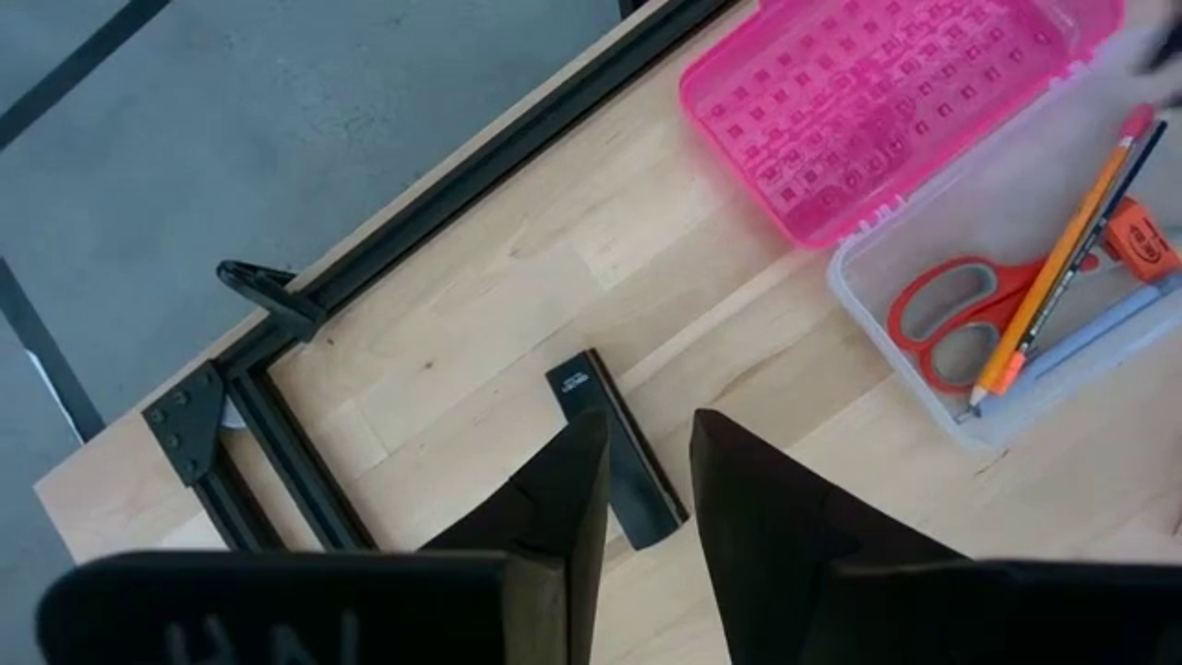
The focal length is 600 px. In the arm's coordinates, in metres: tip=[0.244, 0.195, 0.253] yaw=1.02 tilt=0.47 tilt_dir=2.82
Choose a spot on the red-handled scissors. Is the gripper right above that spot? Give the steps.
Red-handled scissors: at (952, 303)
Going straight down, the gripper lands at: (662, 416)
Error right in the picture: about 0.172 m
Error up in the picture: about 0.067 m
Picture right, in the arm's axes = (cos(yaw), sin(yaw)) = (cos(1.02), sin(1.02)) = (0.523, 0.852)
Picture up, in the arm's axes = (-sin(yaw), cos(yaw)) = (-0.852, 0.523)
Move = error right * picture right + error up * picture up = 0.172 * (0.523, 0.852) + 0.067 * (-0.852, 0.523) = (0.033, 0.182) m
New position = tip + move = (0.244, 0.195) + (0.033, 0.182) = (0.277, 0.377) m
Length of the move = sqrt(0.033^2 + 0.182^2) = 0.185 m
Lined up (within 0.02 m)? 0.185 >= 0.02, so no
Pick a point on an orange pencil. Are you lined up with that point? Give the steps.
Orange pencil: at (1068, 250)
Going straight down, the gripper lands at: (662, 416)
Error right in the picture: about 0.233 m
Error up in the picture: about 0.095 m
Picture right, in the arm's axes = (cos(yaw), sin(yaw)) = (cos(1.02), sin(1.02)) = (0.523, 0.852)
Picture up, in the arm's axes = (-sin(yaw), cos(yaw)) = (-0.852, 0.523)
Move = error right * picture right + error up * picture up = 0.233 * (0.523, 0.852) + 0.095 * (-0.852, 0.523) = (0.041, 0.248) m
New position = tip + move = (0.244, 0.195) + (0.041, 0.248) = (0.285, 0.443) m
Length of the move = sqrt(0.041^2 + 0.248^2) = 0.251 m
Lined up (within 0.02 m)? 0.251 >= 0.02, so no
